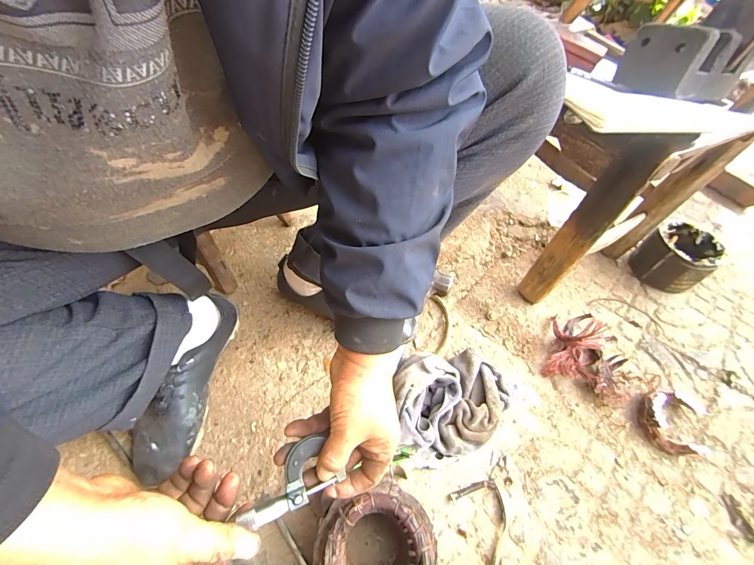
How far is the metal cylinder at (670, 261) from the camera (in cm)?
66.6
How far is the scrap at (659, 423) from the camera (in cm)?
50.7
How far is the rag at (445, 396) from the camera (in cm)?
49.5
